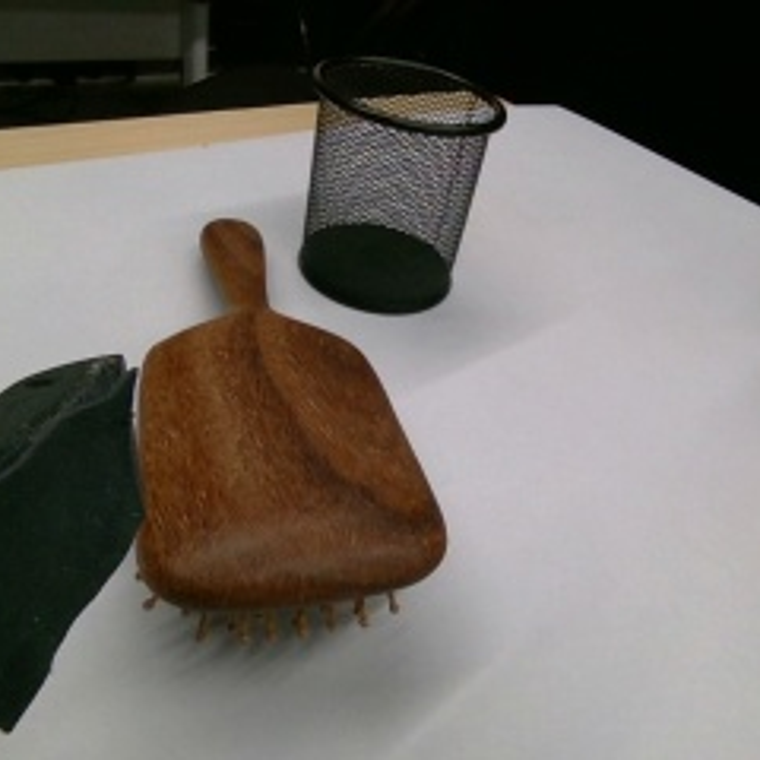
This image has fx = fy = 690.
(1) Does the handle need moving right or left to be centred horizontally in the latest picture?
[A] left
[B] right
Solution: [B] right
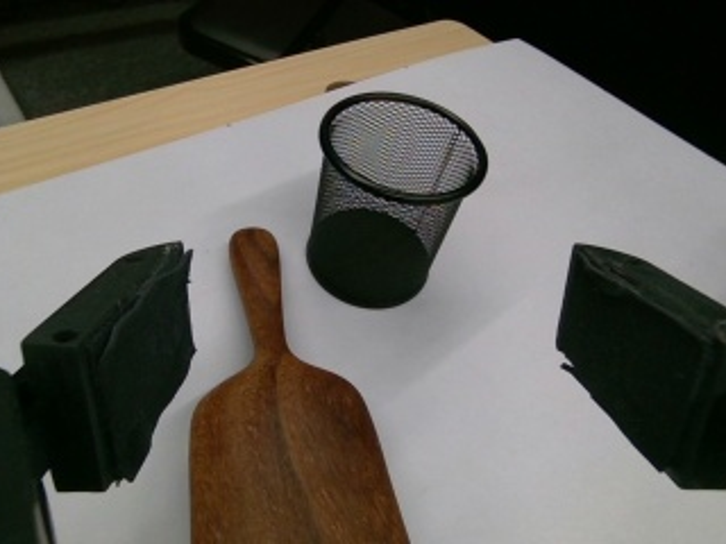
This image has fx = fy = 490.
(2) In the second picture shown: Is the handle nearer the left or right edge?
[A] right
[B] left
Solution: [B] left
